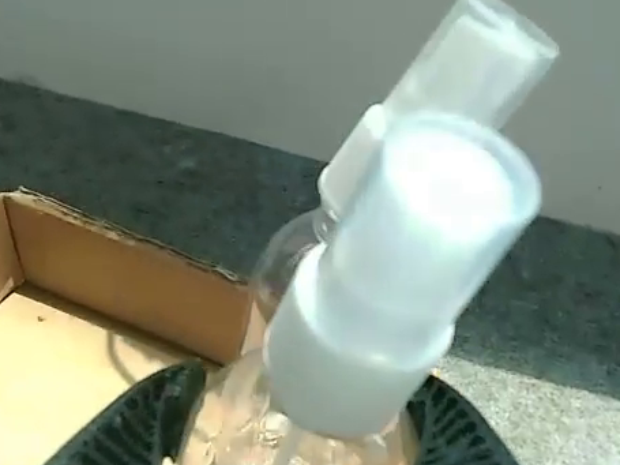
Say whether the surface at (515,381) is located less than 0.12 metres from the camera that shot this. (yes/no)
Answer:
no
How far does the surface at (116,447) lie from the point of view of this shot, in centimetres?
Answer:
around 9.4 centimetres
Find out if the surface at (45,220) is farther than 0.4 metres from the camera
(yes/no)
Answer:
no
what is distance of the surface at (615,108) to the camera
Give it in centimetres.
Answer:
around 27.5 centimetres
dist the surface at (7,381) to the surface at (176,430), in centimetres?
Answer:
around 11.0 centimetres
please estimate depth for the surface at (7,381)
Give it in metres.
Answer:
around 0.191 metres
